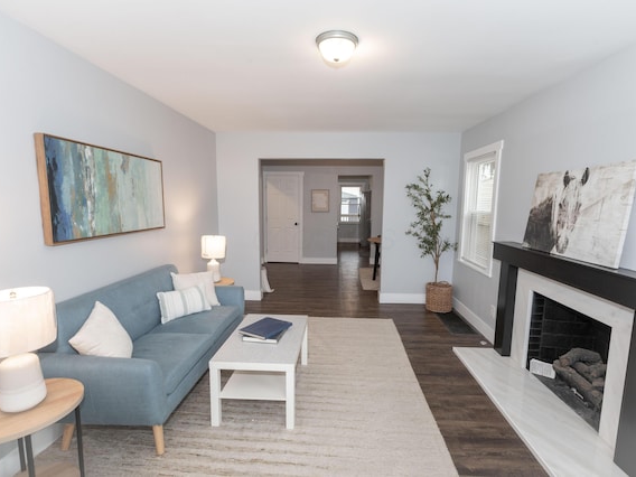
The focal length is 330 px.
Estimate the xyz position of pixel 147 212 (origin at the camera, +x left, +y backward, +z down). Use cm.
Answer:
(157, -306, -24)

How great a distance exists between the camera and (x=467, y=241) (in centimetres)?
436

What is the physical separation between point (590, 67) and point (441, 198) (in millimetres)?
2388

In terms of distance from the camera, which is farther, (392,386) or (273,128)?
(273,128)

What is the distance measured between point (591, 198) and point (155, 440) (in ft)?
10.2

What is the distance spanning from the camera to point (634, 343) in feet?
5.71

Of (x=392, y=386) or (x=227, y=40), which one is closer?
(x=227, y=40)

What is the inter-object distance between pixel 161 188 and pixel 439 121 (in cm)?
321

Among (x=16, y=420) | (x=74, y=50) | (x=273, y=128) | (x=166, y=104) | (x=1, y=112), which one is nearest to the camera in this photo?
(x=16, y=420)

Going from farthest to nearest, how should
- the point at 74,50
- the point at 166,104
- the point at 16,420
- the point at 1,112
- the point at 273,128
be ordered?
1. the point at 273,128
2. the point at 166,104
3. the point at 74,50
4. the point at 1,112
5. the point at 16,420

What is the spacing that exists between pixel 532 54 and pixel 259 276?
407cm

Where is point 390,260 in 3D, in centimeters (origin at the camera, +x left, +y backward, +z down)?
(-107, -485, 32)

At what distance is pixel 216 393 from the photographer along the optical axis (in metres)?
2.17

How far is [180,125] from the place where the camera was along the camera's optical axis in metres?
3.72

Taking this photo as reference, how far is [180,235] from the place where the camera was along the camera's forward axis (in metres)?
3.78

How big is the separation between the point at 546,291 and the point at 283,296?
3.57 m

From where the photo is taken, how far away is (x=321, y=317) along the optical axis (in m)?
4.25

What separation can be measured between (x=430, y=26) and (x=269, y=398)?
2437 mm

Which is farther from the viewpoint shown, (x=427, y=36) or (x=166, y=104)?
(x=166, y=104)

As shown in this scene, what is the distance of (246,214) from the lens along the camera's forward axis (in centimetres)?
490

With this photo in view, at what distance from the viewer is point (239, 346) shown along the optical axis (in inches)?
91.0

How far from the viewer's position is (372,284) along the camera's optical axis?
5.91 meters

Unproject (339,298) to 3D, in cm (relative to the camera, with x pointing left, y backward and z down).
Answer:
(-34, -514, 94)
